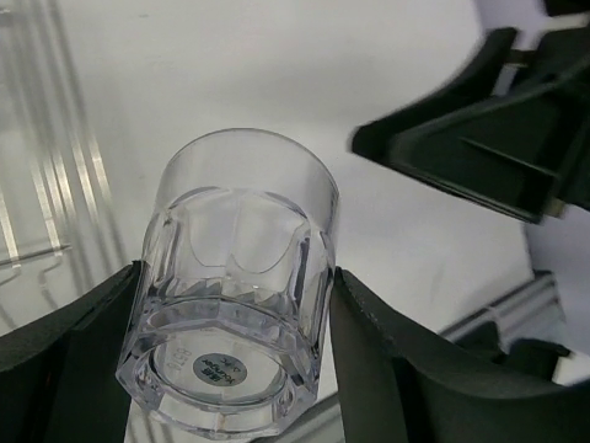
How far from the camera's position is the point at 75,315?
0.320 feet

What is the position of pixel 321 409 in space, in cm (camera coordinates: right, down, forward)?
(2.9, 21.0, 54.1)

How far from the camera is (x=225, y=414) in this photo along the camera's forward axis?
0.391 feet

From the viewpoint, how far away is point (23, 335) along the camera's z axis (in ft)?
0.285

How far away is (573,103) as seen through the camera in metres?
0.229

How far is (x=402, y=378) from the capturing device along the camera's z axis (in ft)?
0.247

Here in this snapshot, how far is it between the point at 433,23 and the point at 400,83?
128mm

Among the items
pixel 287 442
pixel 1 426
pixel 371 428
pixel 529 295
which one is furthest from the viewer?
pixel 529 295

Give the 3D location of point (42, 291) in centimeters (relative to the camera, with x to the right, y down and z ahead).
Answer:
(-20.8, 5.7, 38.0)

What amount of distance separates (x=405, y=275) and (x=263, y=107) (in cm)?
28.5

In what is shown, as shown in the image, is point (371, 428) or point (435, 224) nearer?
point (371, 428)

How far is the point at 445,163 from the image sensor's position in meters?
0.226

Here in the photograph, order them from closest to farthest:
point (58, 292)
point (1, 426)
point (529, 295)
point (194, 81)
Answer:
1. point (1, 426)
2. point (58, 292)
3. point (194, 81)
4. point (529, 295)

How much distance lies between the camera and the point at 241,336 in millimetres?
103

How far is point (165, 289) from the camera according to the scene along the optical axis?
4.41 inches

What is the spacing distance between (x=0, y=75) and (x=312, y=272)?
37.1 cm

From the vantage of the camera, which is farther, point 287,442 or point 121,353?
point 287,442

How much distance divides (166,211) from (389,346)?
0.070 metres

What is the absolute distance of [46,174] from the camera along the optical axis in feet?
1.272

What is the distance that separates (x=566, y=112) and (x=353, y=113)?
0.385 m

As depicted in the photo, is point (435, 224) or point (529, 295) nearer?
point (435, 224)

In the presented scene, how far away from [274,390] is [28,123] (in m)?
0.364

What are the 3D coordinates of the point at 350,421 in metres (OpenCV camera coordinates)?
(0.013, 0.046, 0.112)
